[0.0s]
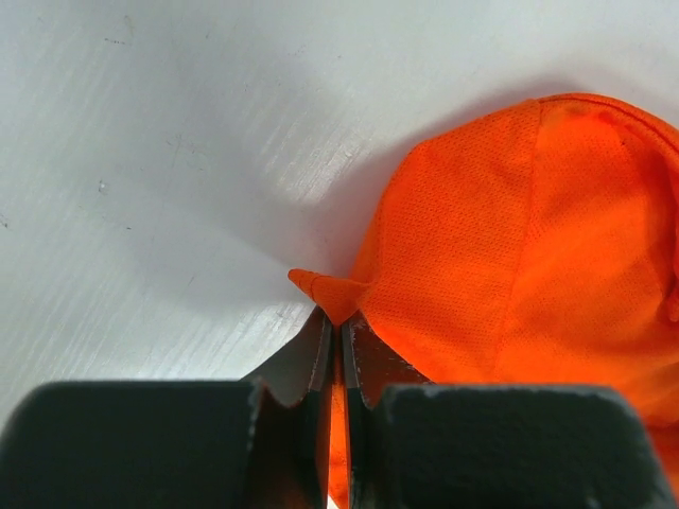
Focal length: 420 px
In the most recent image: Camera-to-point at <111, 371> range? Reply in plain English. The point at <111, 371> sits about 0.151 m away.
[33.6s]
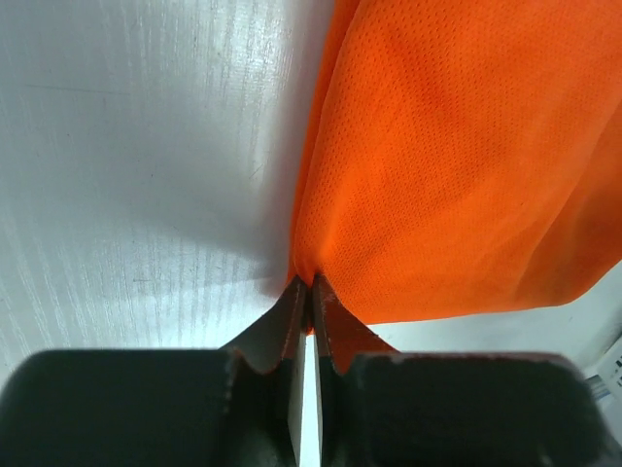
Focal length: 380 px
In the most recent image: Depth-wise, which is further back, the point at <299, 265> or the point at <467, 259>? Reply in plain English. the point at <467, 259>
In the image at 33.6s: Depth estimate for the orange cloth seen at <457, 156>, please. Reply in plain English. Depth: 0.144 m.
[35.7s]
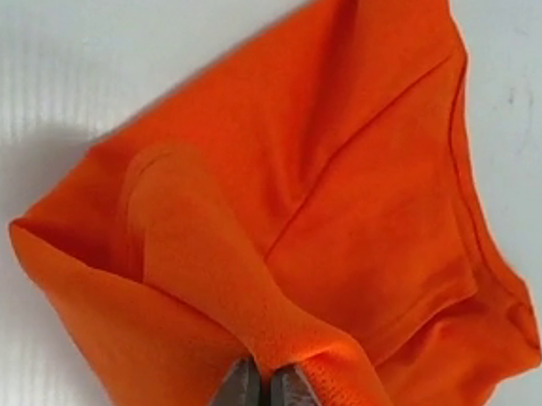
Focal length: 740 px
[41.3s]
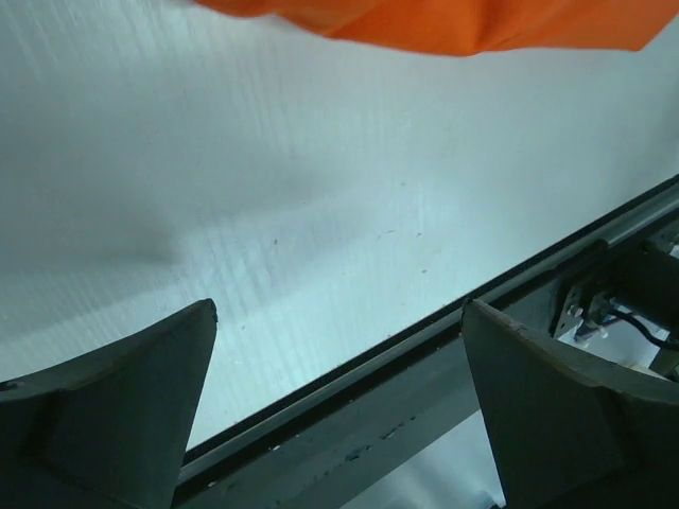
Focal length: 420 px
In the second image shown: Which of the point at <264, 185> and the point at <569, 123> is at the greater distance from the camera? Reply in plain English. The point at <569, 123>, it's more distant.
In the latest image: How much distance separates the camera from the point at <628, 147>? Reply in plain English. The depth is 0.298 m.
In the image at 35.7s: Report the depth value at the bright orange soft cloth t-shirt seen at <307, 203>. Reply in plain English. Close to 0.344 m.
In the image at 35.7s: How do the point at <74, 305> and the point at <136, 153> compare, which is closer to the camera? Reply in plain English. The point at <74, 305> sits closer.
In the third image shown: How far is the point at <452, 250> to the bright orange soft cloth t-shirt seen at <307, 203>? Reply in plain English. roughly 0.096 m
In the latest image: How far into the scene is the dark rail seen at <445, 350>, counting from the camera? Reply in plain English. I'd estimate 0.304 m.
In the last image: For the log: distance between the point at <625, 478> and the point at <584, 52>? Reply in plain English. 0.227 m or so.
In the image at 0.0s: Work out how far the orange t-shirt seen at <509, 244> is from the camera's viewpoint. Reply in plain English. 0.152 m.
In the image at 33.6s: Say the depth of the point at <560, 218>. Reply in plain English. Approximately 0.200 m.
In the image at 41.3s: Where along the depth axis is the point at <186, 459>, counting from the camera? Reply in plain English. Somewhere near 0.220 m.
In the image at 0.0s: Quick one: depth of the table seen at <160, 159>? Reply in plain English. Looks like 0.126 m.
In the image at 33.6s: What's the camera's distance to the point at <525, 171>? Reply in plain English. It's roughly 0.161 m from the lens.
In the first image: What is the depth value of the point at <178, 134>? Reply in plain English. The point at <178, 134> sits about 0.124 m away.
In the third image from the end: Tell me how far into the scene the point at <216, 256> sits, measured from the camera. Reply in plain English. Its depth is about 0.138 m.
